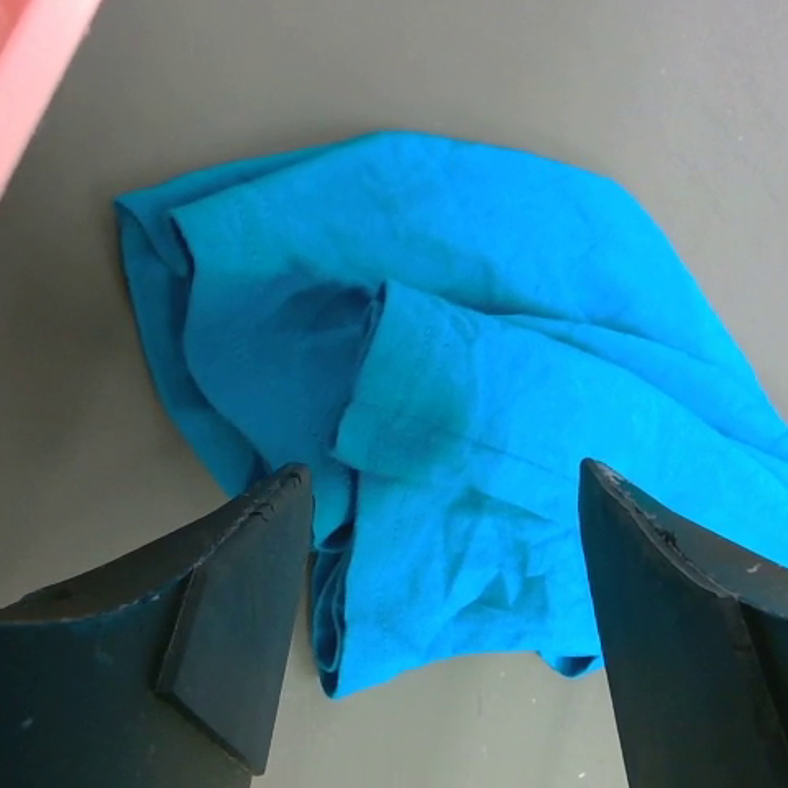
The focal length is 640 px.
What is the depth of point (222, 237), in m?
0.138
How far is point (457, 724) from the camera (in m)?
0.220
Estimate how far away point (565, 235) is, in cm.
22.8
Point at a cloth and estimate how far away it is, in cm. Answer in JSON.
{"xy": [435, 320], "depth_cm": 17.4}
